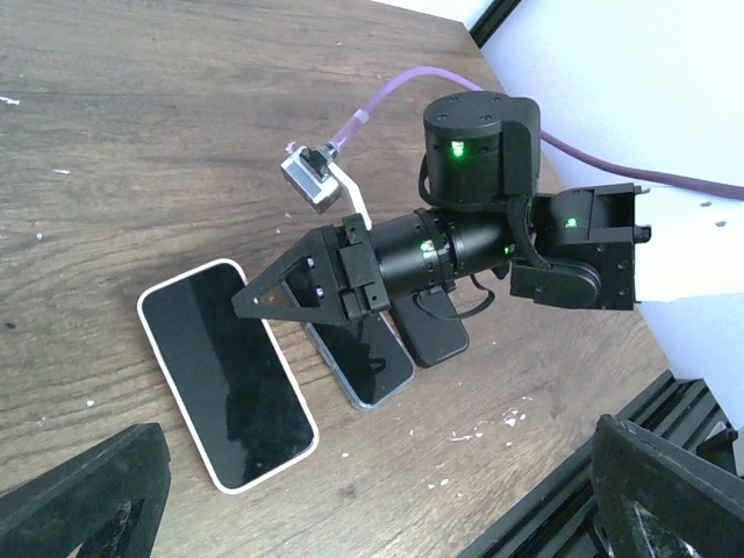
Work out how long the phone at pixel (251, 424) is. Report lengths in centimeters. Number only. -> 15.2
Width of the phone at pixel (251, 424) please. Report lengths in centimeters. Number only. -> 7.5
